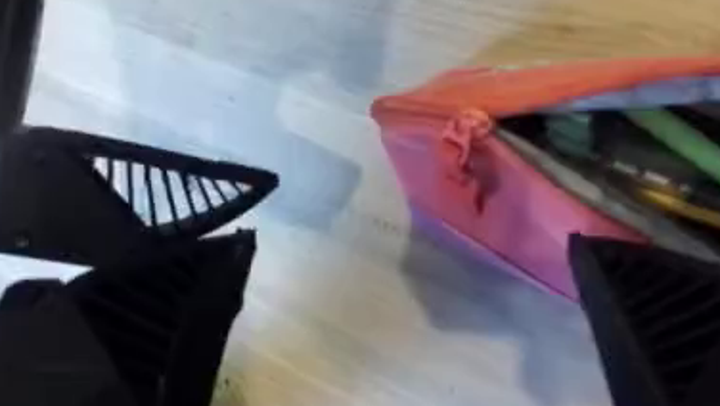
(1) what is distance of the unzipped bag at pixel (x=703, y=196) to the camera
[millimeters]
Solution: 255 mm
(2) How far is point (x=25, y=0) to the unzipped bag at pixel (x=703, y=196) (millimeters)?
Solution: 251 mm
(3) depth from camera for point (x=194, y=90)
[millimeters]
Solution: 394 mm
(4) camera to point (x=581, y=403) distance pls
[millimeters]
Solution: 313 mm
(5) In this image, which is closer: point (x=215, y=54) or point (x=79, y=232)?
Solution: Point (x=79, y=232)
(6) Which has the larger depth value, point (x=25, y=0) or point (x=374, y=171)?
Solution: Point (x=374, y=171)
(7) the depth at point (x=173, y=102) (millimeters)?
Solution: 401 mm
(8) In three-dimensional space, how far apart are point (x=194, y=90) and point (x=581, y=403) (millimeters)?
Solution: 258 mm
